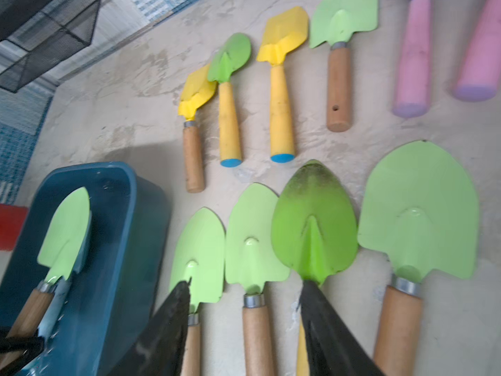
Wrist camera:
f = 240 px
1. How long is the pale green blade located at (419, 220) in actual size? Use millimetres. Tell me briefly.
Best guess, 106 mm.
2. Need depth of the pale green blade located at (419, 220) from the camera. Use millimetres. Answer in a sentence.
The camera is 173 mm from the pale green blade located at (419, 220).
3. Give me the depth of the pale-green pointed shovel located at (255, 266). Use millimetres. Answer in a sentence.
It's 223 mm away.
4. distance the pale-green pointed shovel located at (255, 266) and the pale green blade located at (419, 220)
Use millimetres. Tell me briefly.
Approximately 139 mm.
